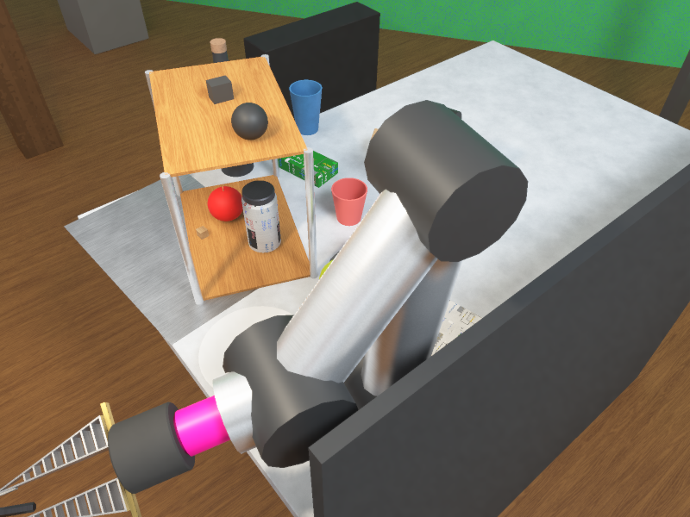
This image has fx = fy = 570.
**Distance from the cup @ (306, 105) to the jar @ (261, 215)?**
Straight line: 0.419 m.

**Distance from the block @ (220, 90) to the surface at (227, 102)?**
Straight line: 0.025 m.

**Distance from the surface at (266, 153) to the surface at (192, 200)?**
Straight line: 0.416 m.

